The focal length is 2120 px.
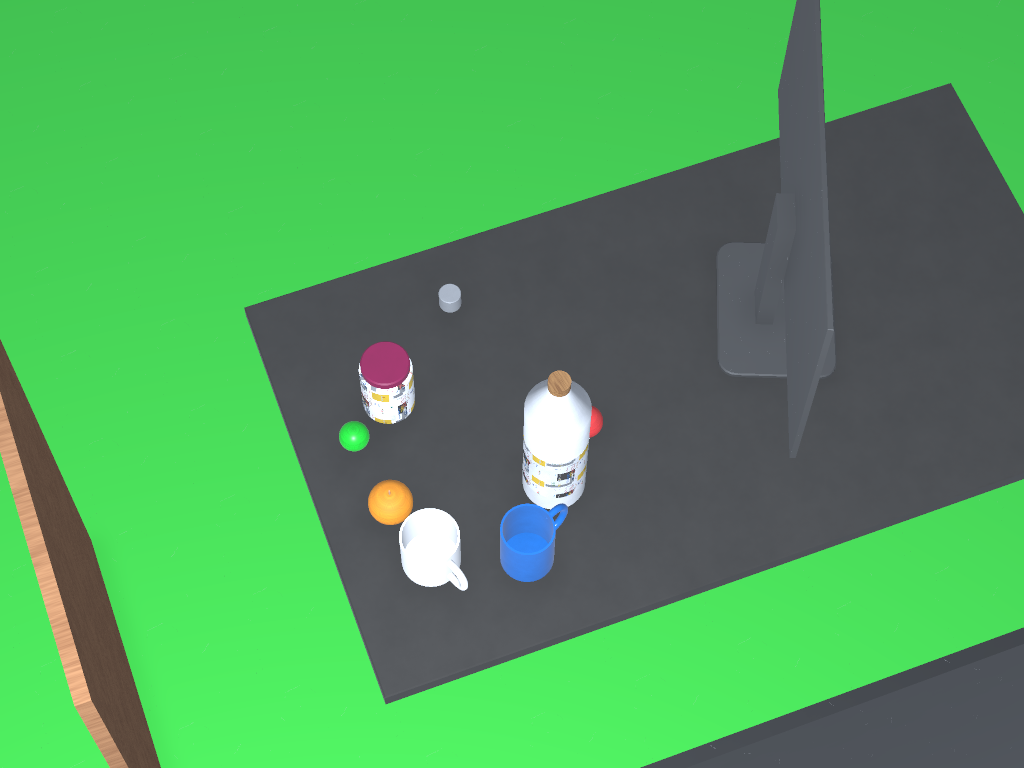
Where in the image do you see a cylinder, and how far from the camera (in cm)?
[449,298], 305.8 cm

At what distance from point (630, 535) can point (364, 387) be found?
1.378 ft

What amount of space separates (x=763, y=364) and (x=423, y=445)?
500 mm

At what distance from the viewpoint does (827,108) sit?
3997 mm

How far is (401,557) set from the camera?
287.7 centimetres

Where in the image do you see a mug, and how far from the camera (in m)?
(529, 540), 2.919 m

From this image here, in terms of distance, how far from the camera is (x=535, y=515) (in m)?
2.865

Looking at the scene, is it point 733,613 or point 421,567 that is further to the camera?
point 733,613

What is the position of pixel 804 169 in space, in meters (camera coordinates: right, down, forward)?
(0.382, -0.280, 2.766)

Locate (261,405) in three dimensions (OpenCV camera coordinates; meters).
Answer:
(-0.439, 0.038, 3.713)

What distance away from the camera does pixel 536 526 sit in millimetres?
2898

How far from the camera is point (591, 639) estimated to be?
11.560ft

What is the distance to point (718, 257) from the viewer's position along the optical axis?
3114mm

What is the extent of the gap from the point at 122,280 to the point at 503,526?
1258 millimetres

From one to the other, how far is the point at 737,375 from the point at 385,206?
3.524ft

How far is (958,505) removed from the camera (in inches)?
143.12

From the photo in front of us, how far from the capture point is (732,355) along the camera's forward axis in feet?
9.979

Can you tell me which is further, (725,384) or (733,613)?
(733,613)

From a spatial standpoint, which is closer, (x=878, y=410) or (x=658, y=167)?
(x=878, y=410)
